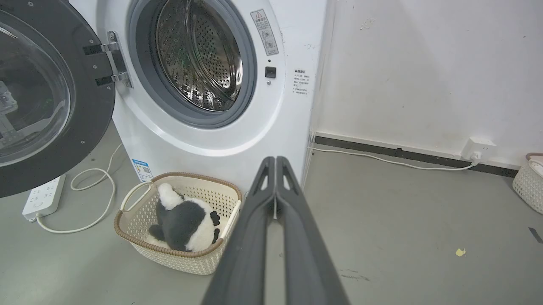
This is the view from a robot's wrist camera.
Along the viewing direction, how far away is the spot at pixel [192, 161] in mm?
632 mm.

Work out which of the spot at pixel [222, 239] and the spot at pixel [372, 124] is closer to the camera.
The spot at pixel [222, 239].

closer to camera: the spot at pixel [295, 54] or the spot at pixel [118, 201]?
The spot at pixel [295, 54].

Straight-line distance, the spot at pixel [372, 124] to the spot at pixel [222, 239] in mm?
809 mm.

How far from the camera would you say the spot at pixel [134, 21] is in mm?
464 mm.

